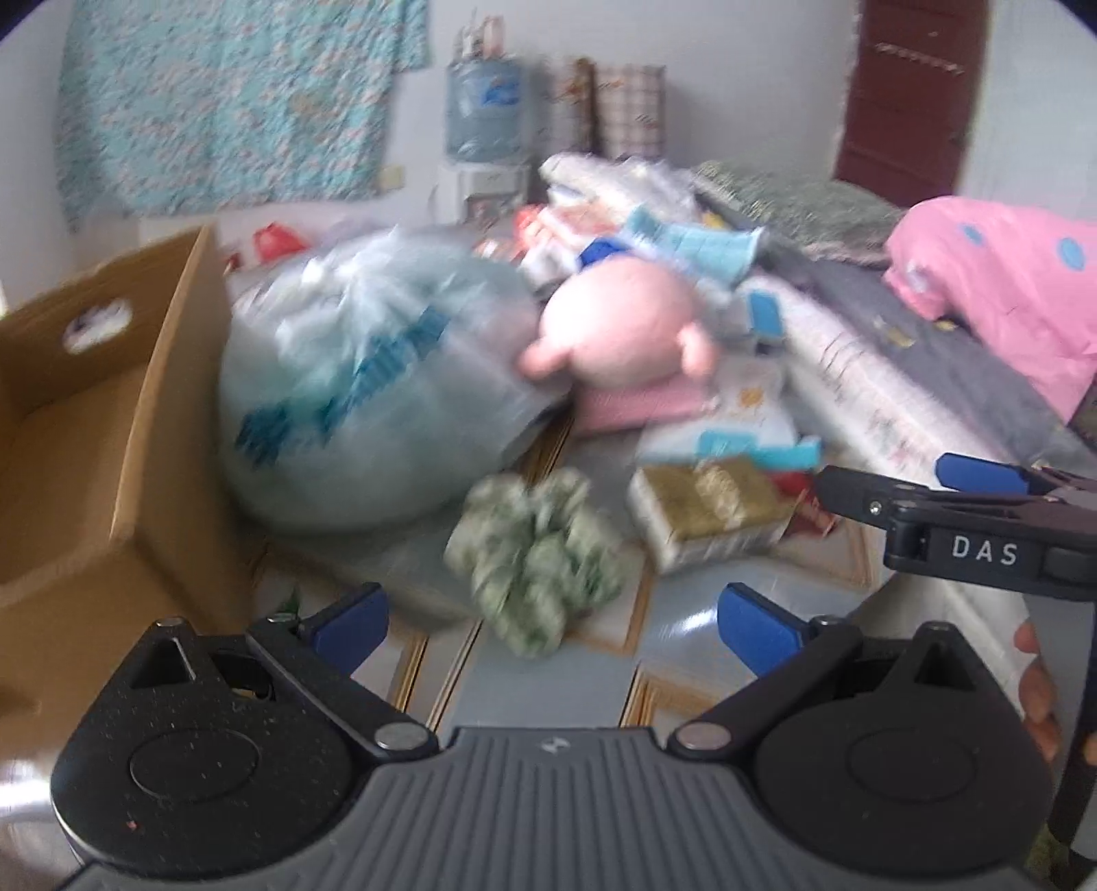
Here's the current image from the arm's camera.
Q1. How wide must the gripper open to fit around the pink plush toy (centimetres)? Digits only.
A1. 8.7

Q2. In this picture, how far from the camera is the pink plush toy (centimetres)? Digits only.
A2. 25.6

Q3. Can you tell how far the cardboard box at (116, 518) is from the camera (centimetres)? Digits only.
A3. 10.6

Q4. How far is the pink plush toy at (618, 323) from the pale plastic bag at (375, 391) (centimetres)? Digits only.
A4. 12.6

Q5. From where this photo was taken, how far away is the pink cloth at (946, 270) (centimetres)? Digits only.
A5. 45.2

